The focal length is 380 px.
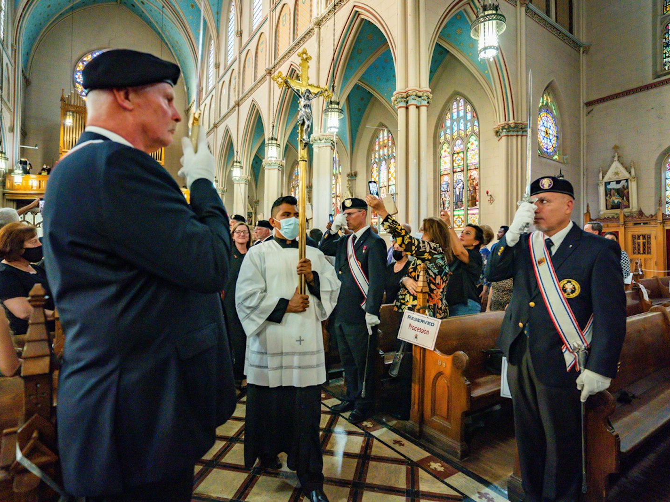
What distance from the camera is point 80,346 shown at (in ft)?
2.76

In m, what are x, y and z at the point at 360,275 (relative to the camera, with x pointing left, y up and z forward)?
(-0.22, -0.21, 3.30)

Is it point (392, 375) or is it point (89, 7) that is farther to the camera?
point (89, 7)

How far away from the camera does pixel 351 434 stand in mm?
2946

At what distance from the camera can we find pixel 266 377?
2.20 metres

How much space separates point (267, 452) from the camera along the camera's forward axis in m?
2.34

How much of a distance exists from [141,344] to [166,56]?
2533 cm

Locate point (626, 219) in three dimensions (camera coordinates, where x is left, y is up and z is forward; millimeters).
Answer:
(-8343, 890, 10868)

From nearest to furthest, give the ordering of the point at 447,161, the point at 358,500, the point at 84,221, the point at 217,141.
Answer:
the point at 84,221 → the point at 358,500 → the point at 447,161 → the point at 217,141

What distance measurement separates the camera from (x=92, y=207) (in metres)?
0.81

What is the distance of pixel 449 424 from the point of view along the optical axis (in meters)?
2.75

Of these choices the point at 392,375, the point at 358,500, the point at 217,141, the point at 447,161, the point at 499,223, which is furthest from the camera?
the point at 217,141

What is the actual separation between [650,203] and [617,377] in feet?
36.3

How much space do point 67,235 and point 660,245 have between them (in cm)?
1315

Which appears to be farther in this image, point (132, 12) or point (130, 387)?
point (132, 12)

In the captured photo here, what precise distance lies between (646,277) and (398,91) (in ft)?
29.4

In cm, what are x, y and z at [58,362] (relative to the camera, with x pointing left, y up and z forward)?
(85, -35, 114)

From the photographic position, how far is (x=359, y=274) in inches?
130

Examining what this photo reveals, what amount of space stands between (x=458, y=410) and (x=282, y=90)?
39.6 feet

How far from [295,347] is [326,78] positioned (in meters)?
9.76

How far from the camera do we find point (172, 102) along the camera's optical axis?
103 centimetres

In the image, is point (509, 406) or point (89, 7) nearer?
point (509, 406)

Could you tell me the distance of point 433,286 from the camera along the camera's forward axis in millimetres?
3114
